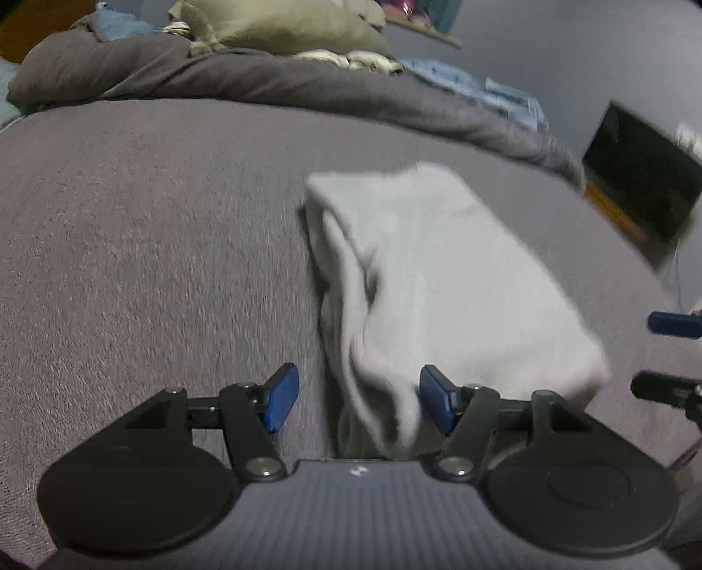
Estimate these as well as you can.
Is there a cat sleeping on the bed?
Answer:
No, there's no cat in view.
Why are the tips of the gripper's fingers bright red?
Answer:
They're blue, not red.
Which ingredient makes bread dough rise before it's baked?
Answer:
Yeast.
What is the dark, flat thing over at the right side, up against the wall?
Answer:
It looks like a black screen.
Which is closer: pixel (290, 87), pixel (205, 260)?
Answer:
pixel (205, 260)
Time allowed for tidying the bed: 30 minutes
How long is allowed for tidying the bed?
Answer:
The time allowed for tidying the bed is 30 minutes.
